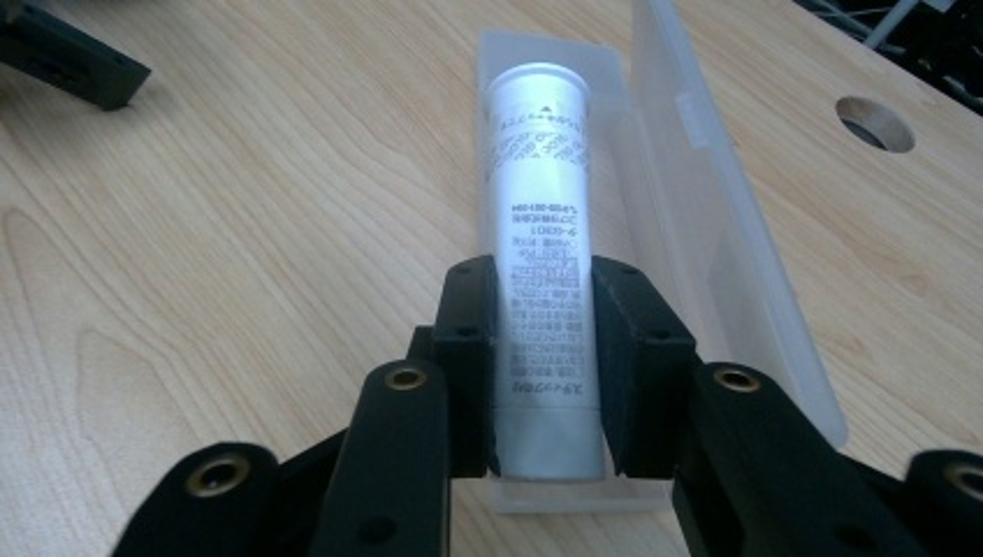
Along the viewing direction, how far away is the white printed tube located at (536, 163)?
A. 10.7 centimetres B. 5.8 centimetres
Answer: A
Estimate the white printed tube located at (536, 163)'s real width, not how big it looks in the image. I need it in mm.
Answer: 18 millimetres
